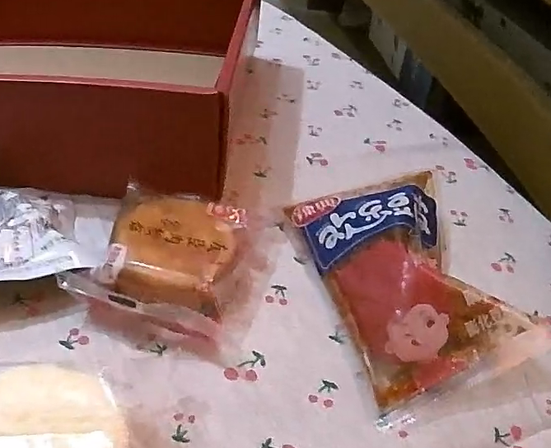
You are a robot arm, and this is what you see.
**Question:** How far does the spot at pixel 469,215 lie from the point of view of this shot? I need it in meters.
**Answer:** The range from the camera to the spot at pixel 469,215 is 0.334 m.

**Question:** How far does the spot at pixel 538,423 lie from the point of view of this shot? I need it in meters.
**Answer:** The range from the camera to the spot at pixel 538,423 is 0.236 m.

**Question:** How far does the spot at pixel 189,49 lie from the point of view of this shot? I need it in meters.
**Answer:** The range from the camera to the spot at pixel 189,49 is 0.427 m.

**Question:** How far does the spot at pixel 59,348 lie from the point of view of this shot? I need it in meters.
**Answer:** The range from the camera to the spot at pixel 59,348 is 0.234 m.

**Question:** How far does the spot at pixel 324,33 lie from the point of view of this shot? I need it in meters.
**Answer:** The range from the camera to the spot at pixel 324,33 is 0.871 m.

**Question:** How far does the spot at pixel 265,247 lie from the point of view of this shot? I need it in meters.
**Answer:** The range from the camera to the spot at pixel 265,247 is 0.294 m.

